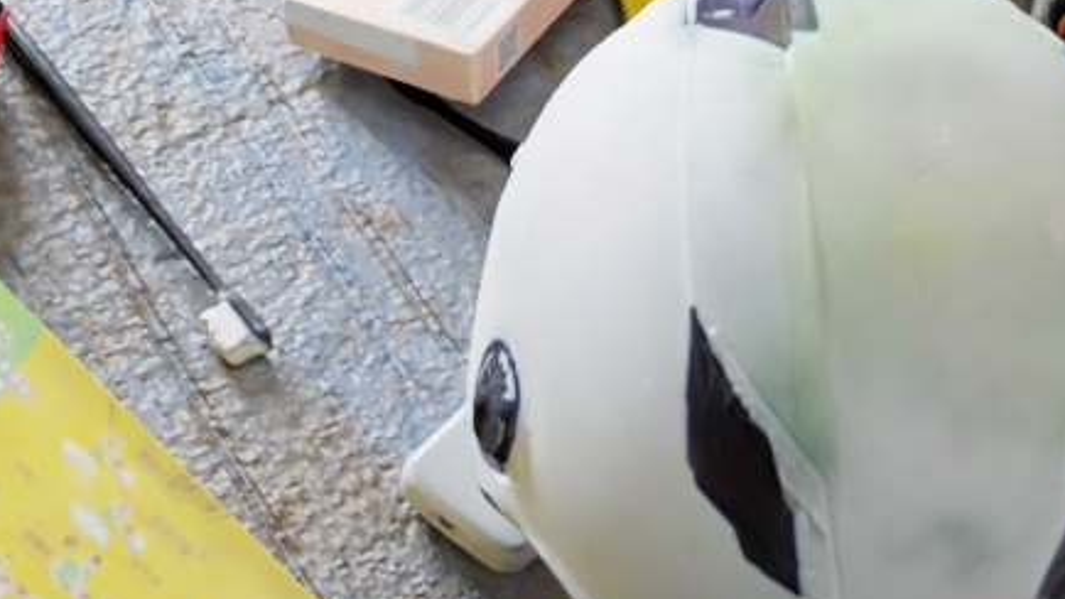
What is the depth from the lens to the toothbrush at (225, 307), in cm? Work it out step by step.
Opposite edges: (6, 27), (255, 360)
Real size parallel to the image plane ≈ 14.9 cm
Size in the image = √((255 − 6)² + (360 − 27)²) = 416 px
Focal length ≈ 2250 px
Distance from the camera = focal length × real size ÷ size in the image = 2250 × 14.9 ÷ 416 = 80.6 cm
